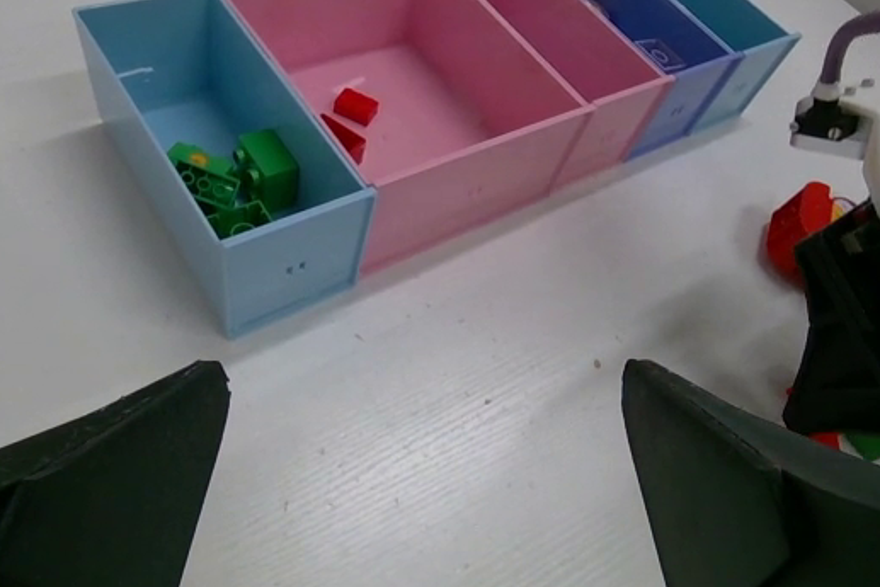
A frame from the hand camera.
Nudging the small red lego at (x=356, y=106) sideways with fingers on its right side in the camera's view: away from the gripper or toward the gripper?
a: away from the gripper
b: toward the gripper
a: away from the gripper
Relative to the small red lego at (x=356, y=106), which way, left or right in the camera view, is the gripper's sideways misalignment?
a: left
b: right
b: right
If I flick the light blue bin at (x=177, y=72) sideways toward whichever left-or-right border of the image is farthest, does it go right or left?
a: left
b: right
b: right
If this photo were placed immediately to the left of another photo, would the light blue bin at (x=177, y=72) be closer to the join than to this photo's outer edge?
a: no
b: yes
a: no
